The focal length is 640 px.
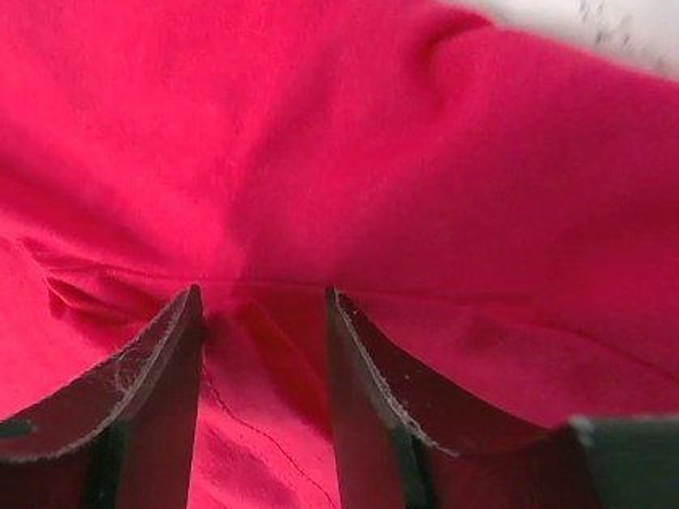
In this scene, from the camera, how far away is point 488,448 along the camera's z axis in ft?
0.23

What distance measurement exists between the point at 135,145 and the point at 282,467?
0.310ft

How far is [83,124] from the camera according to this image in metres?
0.16

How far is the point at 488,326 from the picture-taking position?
5.79 inches

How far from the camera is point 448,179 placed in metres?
0.14

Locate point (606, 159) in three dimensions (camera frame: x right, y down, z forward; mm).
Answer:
(52, -19, 129)

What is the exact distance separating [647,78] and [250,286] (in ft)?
0.32

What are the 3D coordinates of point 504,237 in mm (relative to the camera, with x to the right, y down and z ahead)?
(35, -4, 140)

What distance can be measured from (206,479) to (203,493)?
0.62 inches

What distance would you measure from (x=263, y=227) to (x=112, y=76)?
55 mm

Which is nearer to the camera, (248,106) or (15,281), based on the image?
(248,106)

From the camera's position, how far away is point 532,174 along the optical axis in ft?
0.44

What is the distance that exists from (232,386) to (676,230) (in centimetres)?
10.7

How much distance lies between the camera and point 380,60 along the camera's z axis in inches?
5.31

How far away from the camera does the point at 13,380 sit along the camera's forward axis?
0.21 metres

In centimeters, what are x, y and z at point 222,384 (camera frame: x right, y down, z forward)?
(-3.1, 3.4, 16.6)

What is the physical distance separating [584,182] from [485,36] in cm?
3.5

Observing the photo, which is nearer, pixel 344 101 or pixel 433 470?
pixel 433 470

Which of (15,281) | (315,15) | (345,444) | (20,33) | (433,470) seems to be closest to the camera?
(433,470)

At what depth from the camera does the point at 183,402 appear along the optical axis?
114 millimetres

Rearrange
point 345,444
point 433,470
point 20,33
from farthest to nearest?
point 20,33 → point 345,444 → point 433,470

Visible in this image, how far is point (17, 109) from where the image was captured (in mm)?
167

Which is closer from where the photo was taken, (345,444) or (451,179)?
(345,444)
